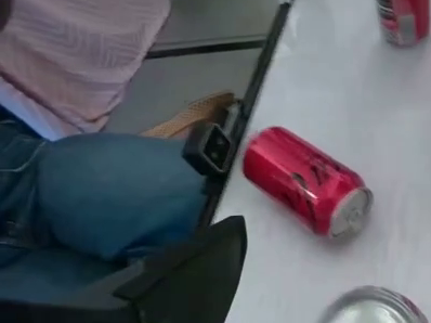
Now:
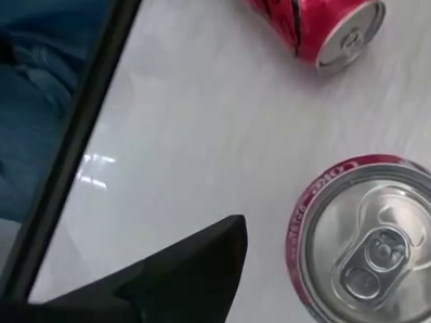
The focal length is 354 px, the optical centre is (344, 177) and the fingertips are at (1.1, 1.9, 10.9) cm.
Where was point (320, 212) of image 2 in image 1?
out of view
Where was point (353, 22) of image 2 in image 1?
[351, 205]
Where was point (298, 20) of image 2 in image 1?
[313, 211]
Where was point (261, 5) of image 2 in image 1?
[289, 206]
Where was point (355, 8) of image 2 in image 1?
[349, 196]
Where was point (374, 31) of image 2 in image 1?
[369, 207]
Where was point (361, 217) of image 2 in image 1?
out of view
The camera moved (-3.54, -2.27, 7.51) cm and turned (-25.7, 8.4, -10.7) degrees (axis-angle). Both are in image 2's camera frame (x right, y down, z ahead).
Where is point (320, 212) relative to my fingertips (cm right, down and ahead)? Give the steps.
In image 1: out of view, so can't triangulate
Depth by eye ≈ 11.3 cm
Right of the camera = (x − centre x) × depth / focal length = (320 − 344) × 11.3 / 354 = -0.8 cm
Down from the camera = (y − centre y) × depth / focal length = (212 − 177) × 11.3 / 354 = 1.1 cm
From the fingertips = (right, down, depth) − fingertips = (-0.8, 1.1, 11.3) − (1.1, 1.9, 10.9) = (-1.9, -0.8, 0.4) cm
Between the fingers? maybe
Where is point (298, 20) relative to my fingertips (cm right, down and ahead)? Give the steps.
In image 1: (313, 211)
Lens distortion: small
Without the rotation = (313, 211) rotated by (25.7, -8.4, 10.7) degrees = (265, 34)
Parallax in x = 265 − 298 = -33 px
Pixels from centre = 265 − 344 = -79 px
Depth = (focal length × move right − pixels from centre × move ahead) / parallax = (354 × (-3.54) − (-79) × 7.51) / (-33) = (-1253.16 − (-593.29)) / (-33) = -659.87 / (-33) = 20.0 cm
Right of the camera = (x − centre x) × depth / focal length = (298 − 344) × 20.0 / 354 = -2.6 cm
Down from the camera = (y − centre y) × depth / focal length = (20 − 177) × 20.0 / 354 = -8.9 cm
From the fingertips = (right, down, depth) − fingertips = (-2.6, -8.9, 20.0) − (1.1, 1.9, 10.9) = (-3.7, -10.8, 9.1) cm
Between the fingers? no
